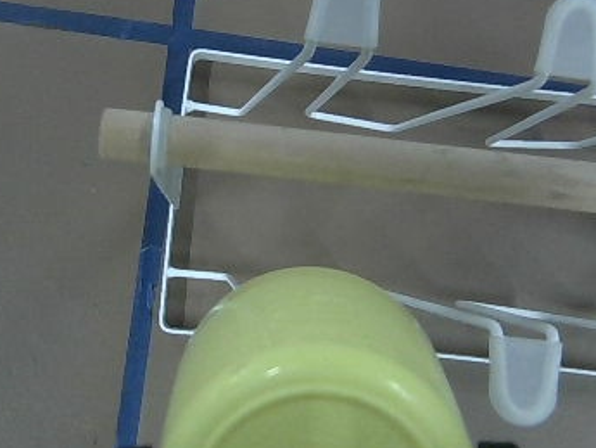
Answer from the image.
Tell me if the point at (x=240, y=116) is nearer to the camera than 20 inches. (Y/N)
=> Y
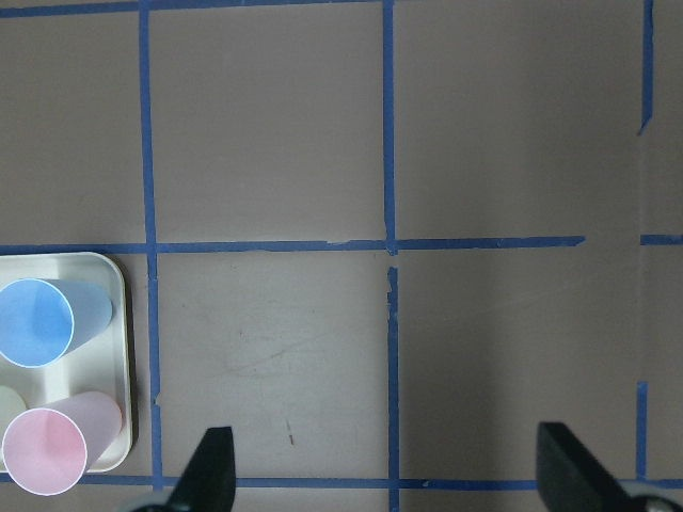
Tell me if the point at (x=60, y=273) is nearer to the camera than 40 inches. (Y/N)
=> Y
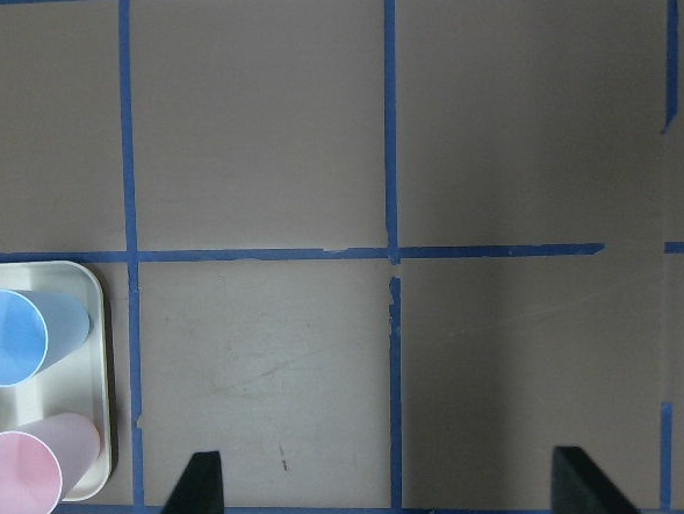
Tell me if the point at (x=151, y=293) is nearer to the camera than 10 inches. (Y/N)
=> N
